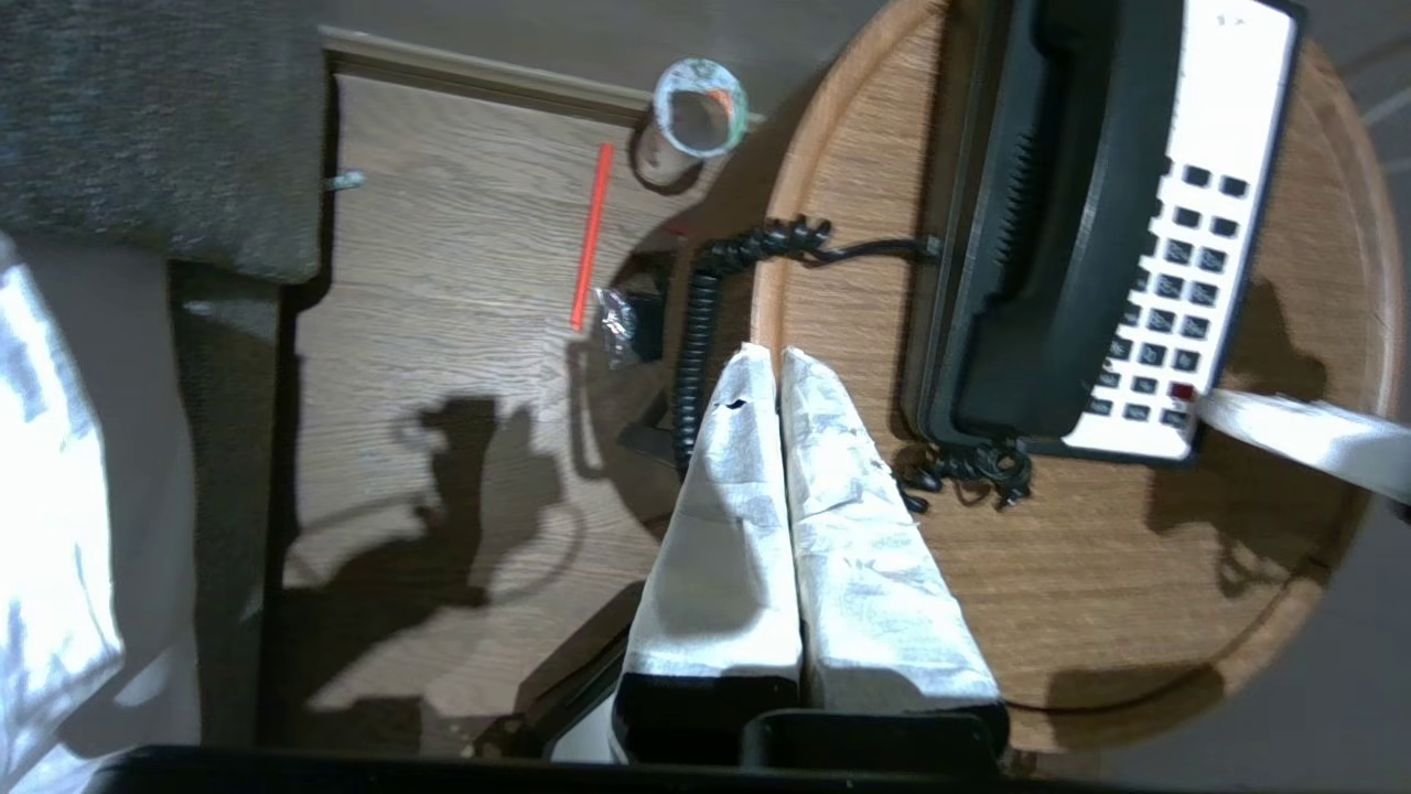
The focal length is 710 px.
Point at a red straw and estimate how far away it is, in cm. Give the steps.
Position in the image: (604, 150)
Edge pixels: (575, 330), (607, 143)
Size in the image = √((607 - 575)² + (330 - 143)²) = 190 px
Real size ≈ 24.2 cm
Distance from the camera = focal length × real size / size in the image = 710 × 24.2 / 190 = 90.4 cm
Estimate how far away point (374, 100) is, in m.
0.812
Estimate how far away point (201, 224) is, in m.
0.402
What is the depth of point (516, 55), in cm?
75.3
